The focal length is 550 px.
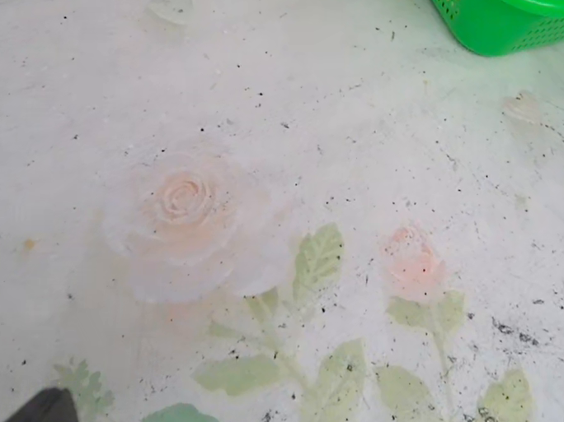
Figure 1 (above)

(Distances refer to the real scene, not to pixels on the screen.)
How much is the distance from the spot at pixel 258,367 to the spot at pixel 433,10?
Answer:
32.3 centimetres
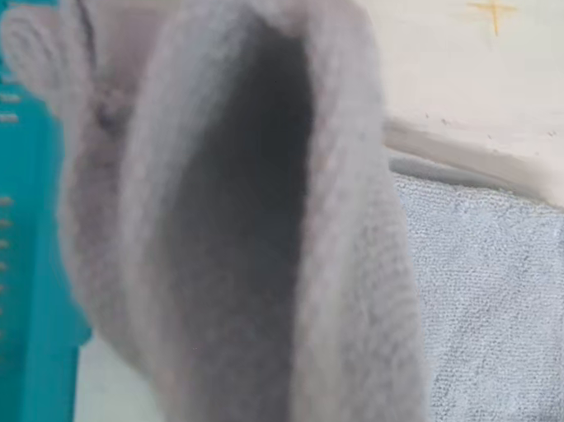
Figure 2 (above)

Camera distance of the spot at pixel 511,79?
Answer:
31.6 centimetres
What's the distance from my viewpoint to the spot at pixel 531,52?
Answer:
32.0 centimetres
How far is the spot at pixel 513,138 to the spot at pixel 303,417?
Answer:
28.0 centimetres
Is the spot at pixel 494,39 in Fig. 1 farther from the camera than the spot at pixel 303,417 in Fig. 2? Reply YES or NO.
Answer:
YES
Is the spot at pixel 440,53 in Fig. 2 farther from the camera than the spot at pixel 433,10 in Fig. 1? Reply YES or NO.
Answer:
NO
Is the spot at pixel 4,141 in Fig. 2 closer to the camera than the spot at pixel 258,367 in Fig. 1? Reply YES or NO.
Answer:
YES
